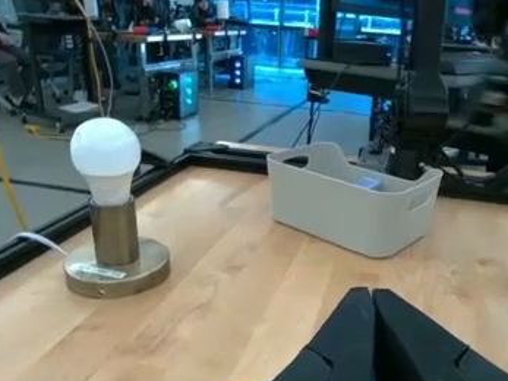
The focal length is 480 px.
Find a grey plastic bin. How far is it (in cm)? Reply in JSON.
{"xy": [360, 217], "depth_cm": 53.1}
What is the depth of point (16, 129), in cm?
429.2
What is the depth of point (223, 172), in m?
0.80
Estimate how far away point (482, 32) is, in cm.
49.0
